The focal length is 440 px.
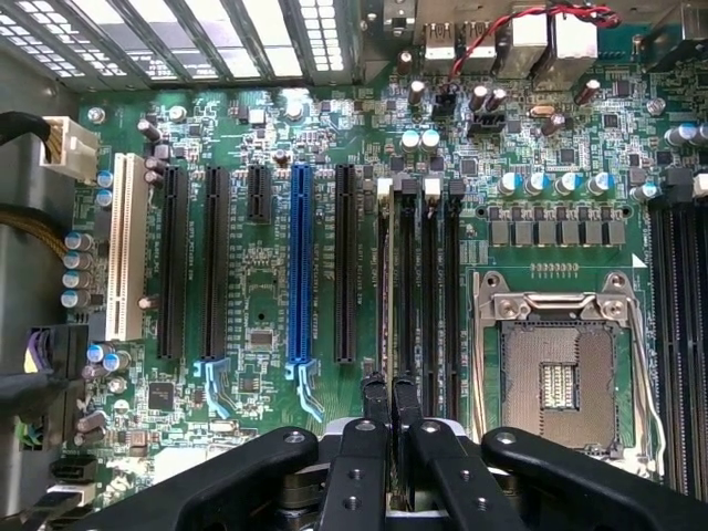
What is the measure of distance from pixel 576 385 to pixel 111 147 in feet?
0.813

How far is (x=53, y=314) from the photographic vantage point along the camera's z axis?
0.206 metres

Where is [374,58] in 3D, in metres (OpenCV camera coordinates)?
(0.010, -0.103, 0.210)

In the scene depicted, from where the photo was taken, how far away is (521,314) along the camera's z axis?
0.195m

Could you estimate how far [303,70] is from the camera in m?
0.198

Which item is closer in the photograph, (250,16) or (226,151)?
(250,16)

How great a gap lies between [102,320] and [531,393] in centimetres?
20.2

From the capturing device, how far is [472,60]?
0.196 meters

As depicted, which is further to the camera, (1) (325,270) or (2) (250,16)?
(1) (325,270)

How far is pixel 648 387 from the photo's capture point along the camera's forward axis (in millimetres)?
191

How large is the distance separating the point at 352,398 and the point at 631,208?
0.155 metres

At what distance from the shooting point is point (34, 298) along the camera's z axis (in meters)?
0.197

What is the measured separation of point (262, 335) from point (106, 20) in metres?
0.142

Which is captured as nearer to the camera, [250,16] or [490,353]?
[250,16]

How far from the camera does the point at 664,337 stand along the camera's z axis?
0.630 feet

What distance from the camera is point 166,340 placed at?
0.198 metres

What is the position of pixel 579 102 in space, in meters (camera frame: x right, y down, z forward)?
(0.106, -0.079, 0.202)

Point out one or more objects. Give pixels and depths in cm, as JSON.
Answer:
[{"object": "ram", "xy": [385, 294], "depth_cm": 20.0}]
